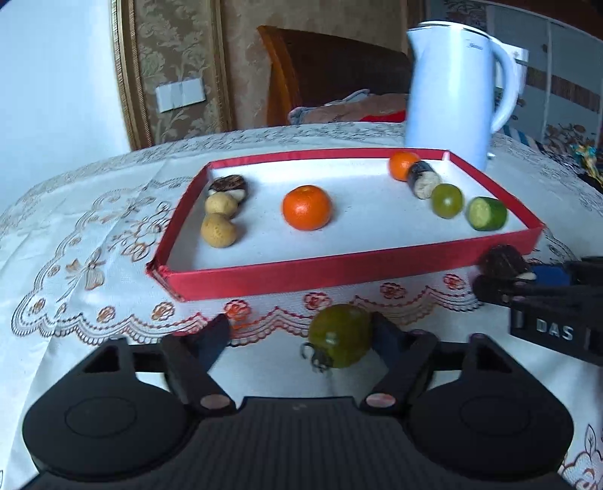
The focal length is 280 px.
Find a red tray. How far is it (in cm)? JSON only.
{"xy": [339, 271], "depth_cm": 17.9}
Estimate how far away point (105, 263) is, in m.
0.222
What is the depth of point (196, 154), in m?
0.457
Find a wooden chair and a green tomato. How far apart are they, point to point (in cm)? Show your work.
Wooden chair: at (332, 75), depth ~ 125.2 cm
Green tomato: at (341, 336), depth ~ 12.5 cm
Gap in the image plane ~ 95.4 cm
Depth gap = 125.2 - 12.5 = 112.7 cm
Total distance = sqrt(gap in the image plane**2 + depth gap**2) = sqrt(95.4**2 + 112.7**2) = 147.7 cm
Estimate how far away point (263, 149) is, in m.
0.442
